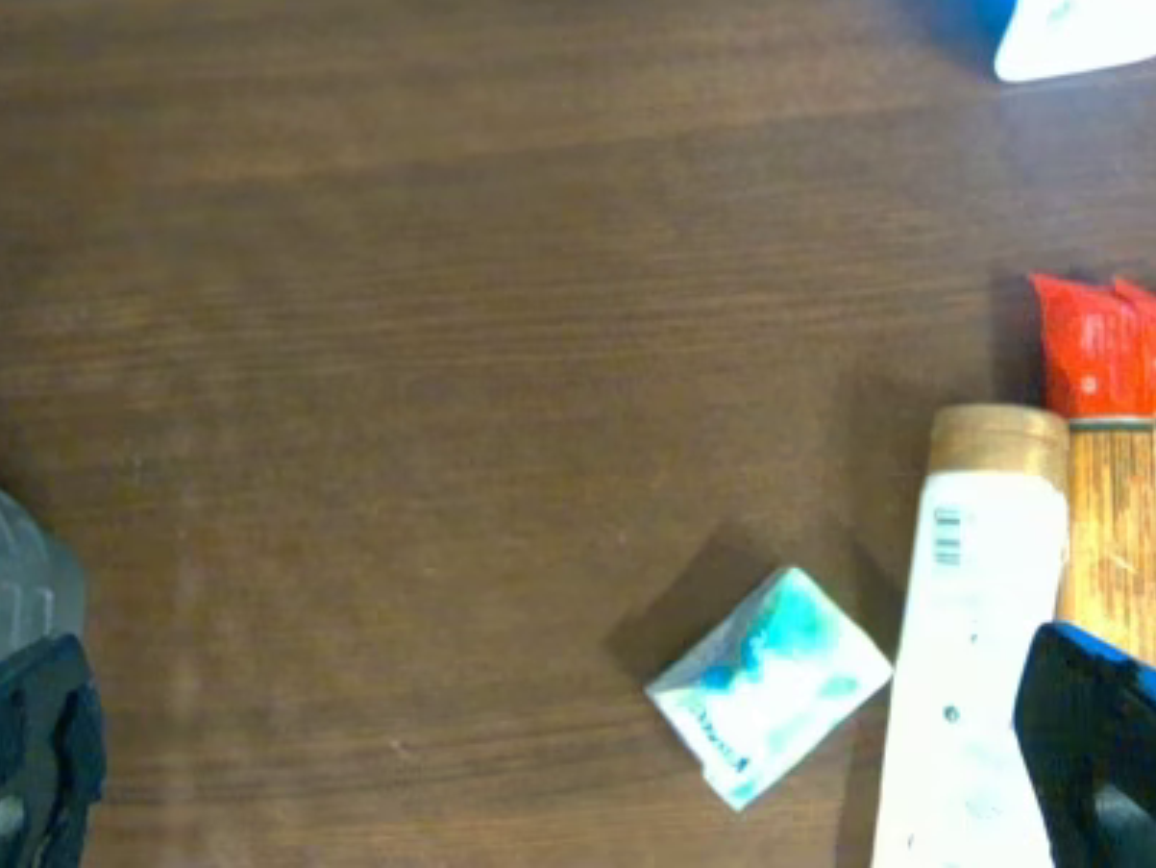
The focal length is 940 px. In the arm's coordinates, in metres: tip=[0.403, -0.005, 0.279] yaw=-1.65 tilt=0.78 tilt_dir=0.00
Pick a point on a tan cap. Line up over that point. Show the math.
Tan cap: pixel (996, 436)
Where the gripper would land: (616, 666)
Gap right in the image ≈ 0.142 m
Gap up in the image ≈ 0.081 m
Image right, in the arm's axes = (cos(yaw), sin(yaw)) = (cos(-1.65), sin(-1.65)) = (-0.079, -0.997)
Image up, in the arm's axes = (-sin(yaw), cos(yaw)) = (0.997, -0.079)
Move = gap right × image right + gap up × image up = 0.142 × (-0.079, -0.997) + 0.081 × (0.997, -0.079) = (0.070, -0.148) m
New position = tip + move = (0.403, -0.005) + (0.070, -0.148) = (0.473, -0.153) m
Length of the move = √(0.070² + (-0.148)²) = 0.164 m
Lined up already (within 0.02 m)? 0.164 ≥ 0.02, so no
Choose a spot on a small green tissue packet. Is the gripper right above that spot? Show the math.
Small green tissue packet: pixel (782, 667)
Where the gripper would land: (616, 666)
Gap right in the image ≈ 0.060 m
Gap up in the image ≈ 0.000 m
Image right, in the arm's axes = (cos(yaw), sin(yaw)) = (cos(-1.65), sin(-1.65)) = (-0.079, -0.997)
Image up, in the arm's axes = (-sin(yaw), cos(yaw)) = (0.997, -0.079)
Move = gap right × image right + gap up × image up = 0.060 × (-0.079, -0.997) + 0.000 × (0.997, -0.079) = (-0.005, -0.060) m
New position = tip + move = (0.403, -0.005) + (-0.005, -0.060) = (0.398, -0.065) m
Length of the move = √((-0.005)² + (-0.060)²) = 0.060 m
Lined up (within 0.02 m)? 0.060 ≥ 0.02, so no
